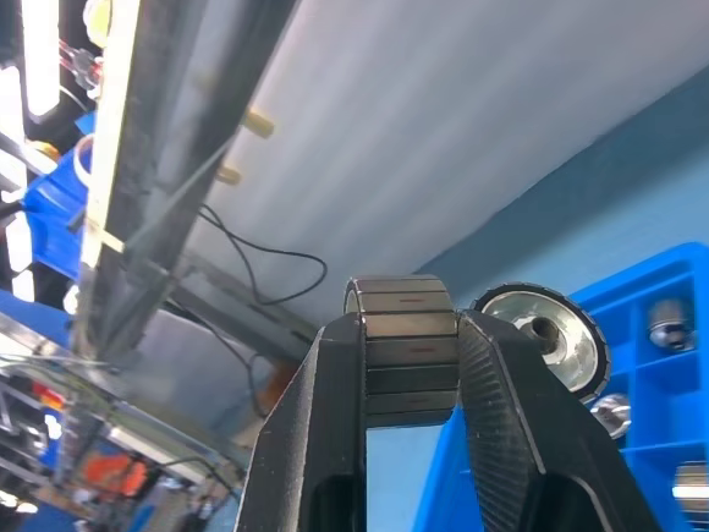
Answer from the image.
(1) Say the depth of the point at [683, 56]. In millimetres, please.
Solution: 526 millimetres
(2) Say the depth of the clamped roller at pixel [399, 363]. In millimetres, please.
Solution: 99 millimetres
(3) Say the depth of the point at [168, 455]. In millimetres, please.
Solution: 982 millimetres
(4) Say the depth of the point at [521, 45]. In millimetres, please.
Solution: 590 millimetres
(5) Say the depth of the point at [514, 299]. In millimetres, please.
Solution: 116 millimetres
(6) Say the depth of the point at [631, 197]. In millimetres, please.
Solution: 506 millimetres
